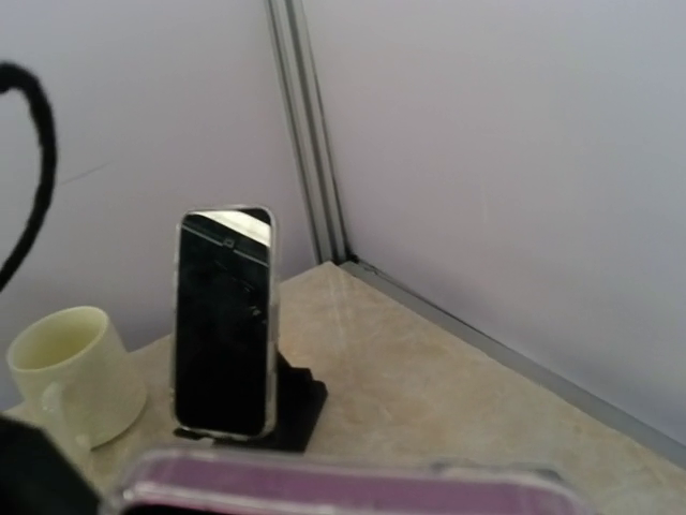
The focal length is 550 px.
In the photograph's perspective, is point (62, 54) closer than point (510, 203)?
No

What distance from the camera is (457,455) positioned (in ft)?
1.18

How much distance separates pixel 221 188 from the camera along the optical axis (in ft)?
1.93

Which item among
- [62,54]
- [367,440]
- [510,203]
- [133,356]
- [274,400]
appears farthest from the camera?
[133,356]

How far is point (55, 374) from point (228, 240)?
17.5 centimetres

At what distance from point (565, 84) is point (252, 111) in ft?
1.15

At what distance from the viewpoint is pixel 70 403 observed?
38.4 cm

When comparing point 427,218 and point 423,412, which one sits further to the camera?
point 427,218

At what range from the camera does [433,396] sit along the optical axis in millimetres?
416

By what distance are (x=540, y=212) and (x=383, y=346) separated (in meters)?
0.18

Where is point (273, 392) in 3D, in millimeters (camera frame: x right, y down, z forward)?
(-40, 84, 337)

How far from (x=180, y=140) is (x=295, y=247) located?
0.643ft

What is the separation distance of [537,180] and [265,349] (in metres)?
0.23

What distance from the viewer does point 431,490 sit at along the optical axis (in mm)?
70

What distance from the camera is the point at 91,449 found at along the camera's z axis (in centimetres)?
40.8

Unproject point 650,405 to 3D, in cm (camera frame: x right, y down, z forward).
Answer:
(22.9, 10.8, 36.2)

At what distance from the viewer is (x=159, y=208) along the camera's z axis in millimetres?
555

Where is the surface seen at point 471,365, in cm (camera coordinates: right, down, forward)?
(11.0, 8.8, 44.0)

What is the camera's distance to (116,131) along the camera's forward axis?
506mm

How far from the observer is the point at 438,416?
1.297ft

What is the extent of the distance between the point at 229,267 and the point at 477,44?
238 mm

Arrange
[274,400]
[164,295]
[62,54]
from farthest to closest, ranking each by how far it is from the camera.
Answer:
1. [164,295]
2. [62,54]
3. [274,400]
